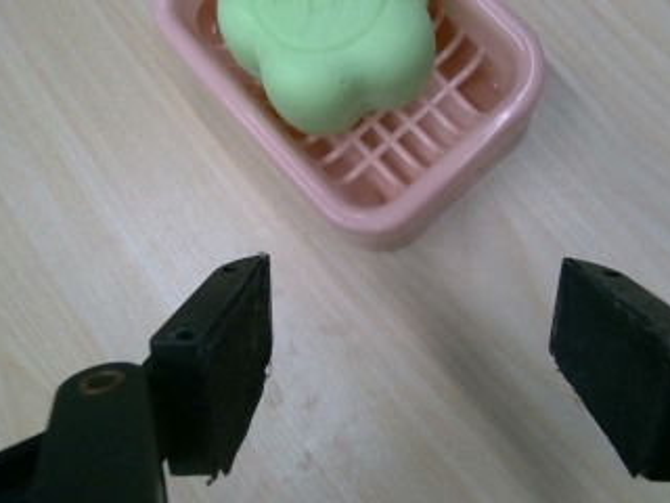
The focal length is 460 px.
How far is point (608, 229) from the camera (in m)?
0.16
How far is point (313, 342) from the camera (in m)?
0.17
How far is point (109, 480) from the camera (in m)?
0.05
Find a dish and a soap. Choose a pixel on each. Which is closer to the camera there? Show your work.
Dish: pixel (470, 126), depth ≈ 15.1 cm
Soap: pixel (327, 53), depth ≈ 12.4 cm
Depths: 12.4 < 15.1
Closer: soap
